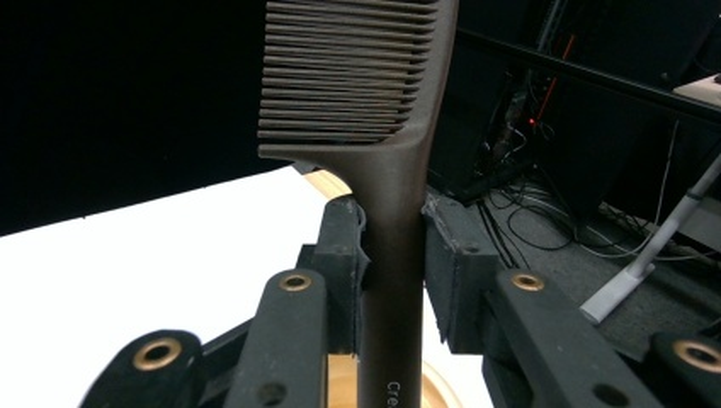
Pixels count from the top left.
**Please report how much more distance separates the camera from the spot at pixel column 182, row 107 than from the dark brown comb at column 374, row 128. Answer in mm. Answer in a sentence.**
The depth gap between the dark brown comb at column 374, row 128 and the farther spot at pixel column 182, row 107 is 359 millimeters.

